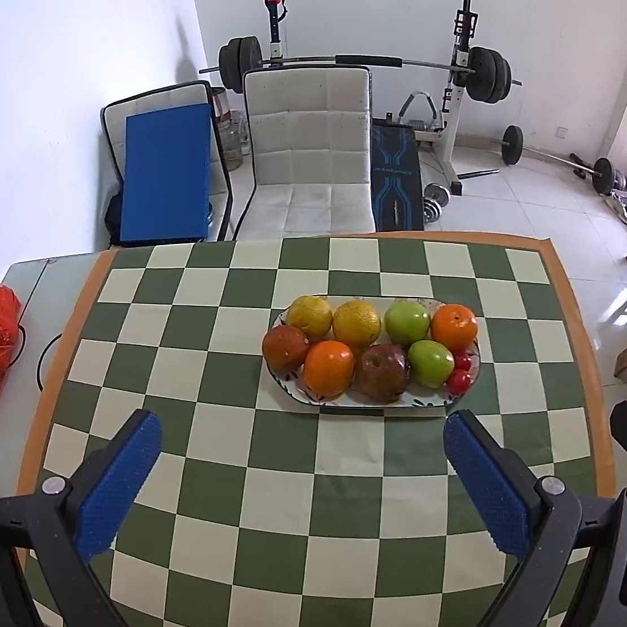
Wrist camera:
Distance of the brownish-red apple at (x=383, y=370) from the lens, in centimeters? 36.3 centimeters
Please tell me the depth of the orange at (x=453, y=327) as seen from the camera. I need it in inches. 15.4 inches
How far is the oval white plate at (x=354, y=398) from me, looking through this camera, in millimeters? 392 millimeters
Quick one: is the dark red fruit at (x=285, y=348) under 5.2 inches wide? yes
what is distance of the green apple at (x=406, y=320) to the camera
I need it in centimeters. 41.0 centimeters
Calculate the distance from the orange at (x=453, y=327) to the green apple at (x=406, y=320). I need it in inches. 2.4 inches
